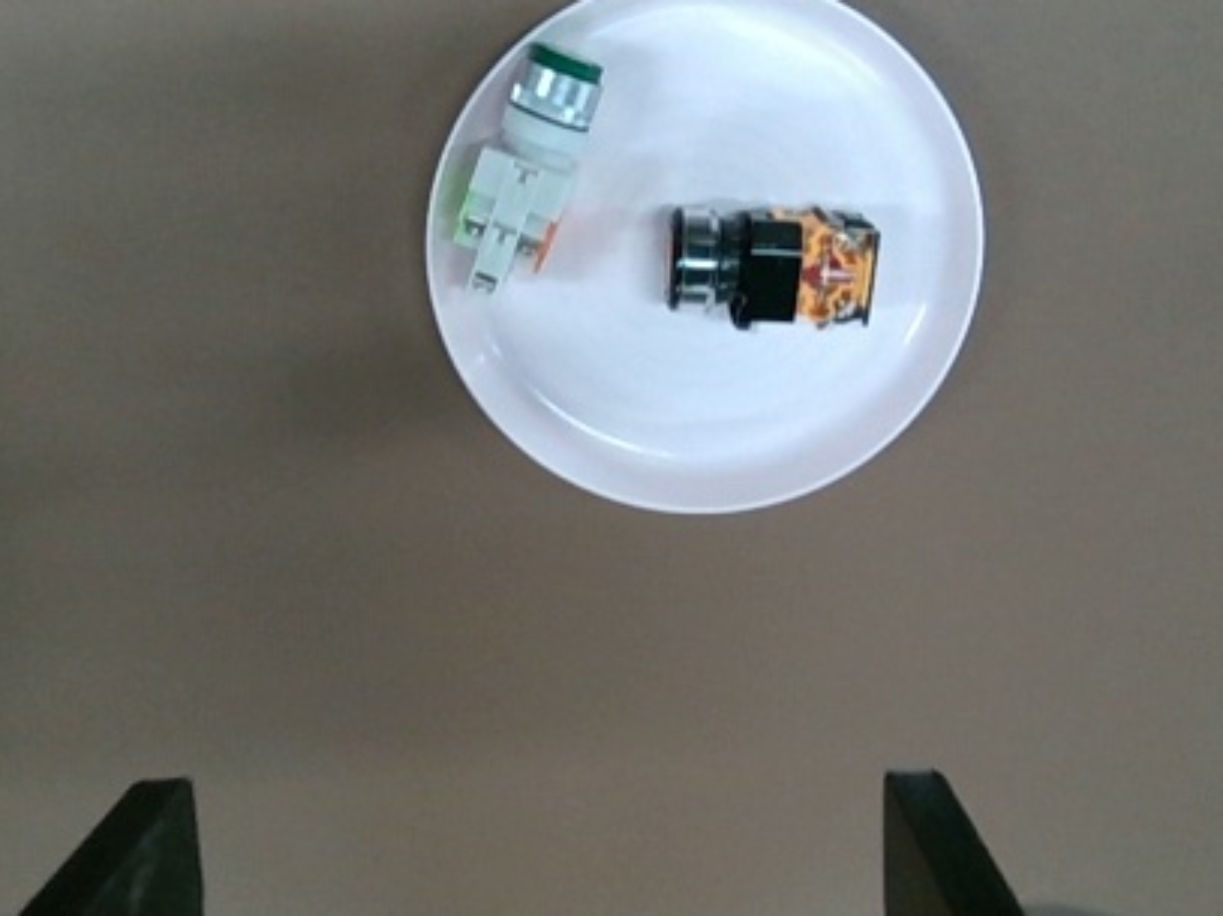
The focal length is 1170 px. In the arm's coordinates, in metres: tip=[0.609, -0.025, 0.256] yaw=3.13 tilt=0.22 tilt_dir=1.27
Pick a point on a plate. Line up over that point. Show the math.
Plate: at (752, 91)
Where the gripper would land: (624, 305)
Offset right in the image ~ 0.042 m
Offset up in the image ~ 0.072 m
Image right, in the arm's axes = (cos(yaw), sin(yaw)) = (cos(3.13), sin(3.13)) = (-1.000, 0.012)
Image up, in the arm's axes = (-sin(yaw), cos(yaw)) = (-0.012, -1.000)
Move = offset right * image right + offset up * image up = 0.042 * (-1.000, 0.012) + 0.072 * (-0.012, -1.000) = (-0.043, -0.071) m
Goal = tip + move = (0.609, -0.025) + (-0.043, -0.071) = (0.566, -0.096) m
Distance to move = sqrt((-0.043)**2 + (-0.071)**2) = 0.083 m
Lined up before the move (within 0.02 m)? 0.083 >= 0.02, so no
